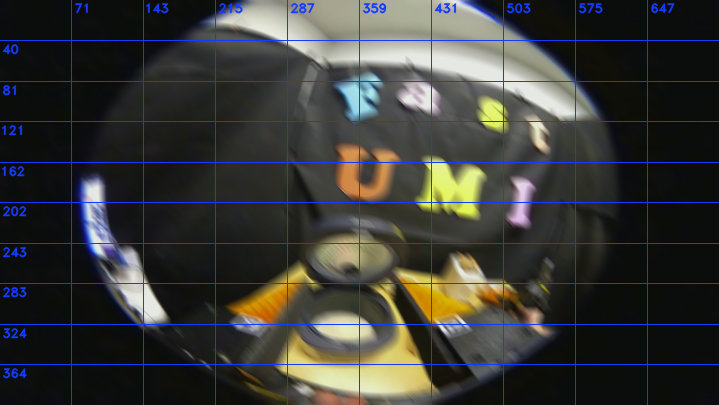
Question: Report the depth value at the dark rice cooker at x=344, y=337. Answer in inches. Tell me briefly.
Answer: Looks like 12.3 inches.

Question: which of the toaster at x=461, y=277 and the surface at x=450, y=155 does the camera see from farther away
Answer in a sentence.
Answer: It's the surface at x=450, y=155.

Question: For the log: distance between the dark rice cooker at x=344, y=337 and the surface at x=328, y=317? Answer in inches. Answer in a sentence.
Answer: They're about 3.2 inches apart.

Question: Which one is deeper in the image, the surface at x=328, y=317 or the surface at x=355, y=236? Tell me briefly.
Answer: Farther: the surface at x=328, y=317

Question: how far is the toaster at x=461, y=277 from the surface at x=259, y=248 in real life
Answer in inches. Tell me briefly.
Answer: 37.9 inches

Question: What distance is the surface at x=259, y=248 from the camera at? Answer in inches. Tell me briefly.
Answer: Approximately 32.8 inches.

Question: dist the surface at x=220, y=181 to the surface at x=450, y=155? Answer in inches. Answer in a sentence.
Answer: The distance is about 43.2 inches.

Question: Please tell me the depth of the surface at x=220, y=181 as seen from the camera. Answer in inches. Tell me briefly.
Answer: 23.8 inches.

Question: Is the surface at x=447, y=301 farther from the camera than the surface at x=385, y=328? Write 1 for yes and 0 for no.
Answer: 0

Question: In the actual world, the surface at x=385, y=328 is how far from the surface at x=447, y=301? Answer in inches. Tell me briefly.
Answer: Around 11.2 inches, point to point.

